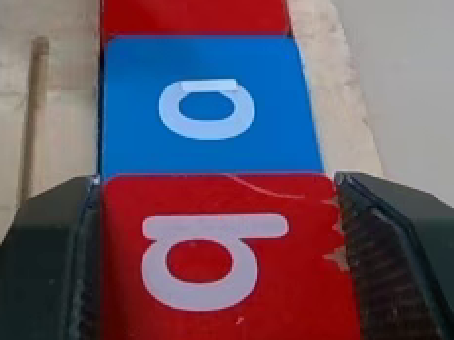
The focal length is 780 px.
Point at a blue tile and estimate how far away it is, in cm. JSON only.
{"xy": [191, 103], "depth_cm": 11.8}
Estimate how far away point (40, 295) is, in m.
0.071
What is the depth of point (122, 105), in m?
0.116
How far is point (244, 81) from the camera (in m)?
0.121
